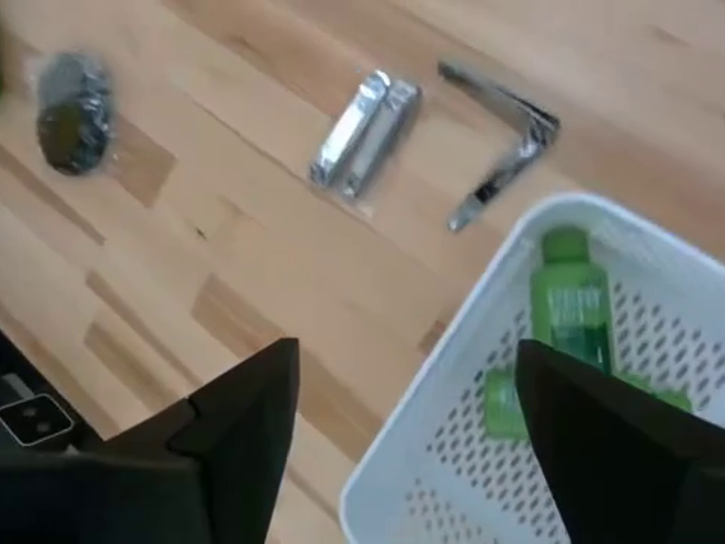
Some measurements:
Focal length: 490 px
**Question:** How far is the spot at (41, 302) from me, looking through this camera in centimeters? A rough figure will do. Say it as you would aloud.
**Answer:** Forty-two centimetres.

**Question:** Camera distance of the spot at (3, 82) in centimeters? A rough figure will do. Say it as you would aloud.
**Answer:** Forty-three centimetres.

**Question:** Is the spot at (251, 522) set back farther from the camera than the spot at (49, 89)? Write 1 for yes and 0 for no.
**Answer:** 0

**Question:** Say the depth of the spot at (142, 272). Measure in centimeters. A rough figure will do. Say it as you would aloud.
**Answer:** Thirty-eight centimetres.

**Question:** From the camera's point of view, is the spot at (323, 153) or the spot at (157, 419) farther away?
**Answer:** The spot at (323, 153).

**Question:** Kindly provide the distance between the spot at (251, 522) and the spot at (3, 82). Measure in centimeters. A rough figure will do. Say it as you would aloud.
**Answer:** Fifty-one centimetres.

**Question:** Can you estimate how far the spot at (323, 153) is from the spot at (49, 89) in centimeters? A rough figure will do. Say it as you would aloud.
**Answer:** Twenty-six centimetres.

**Question:** I'd like to know the distance between the spot at (41, 302) and the spot at (142, 272). Measure in centimeters. A rough figure will do. Say it as you would aloud.
**Answer:** Twelve centimetres.

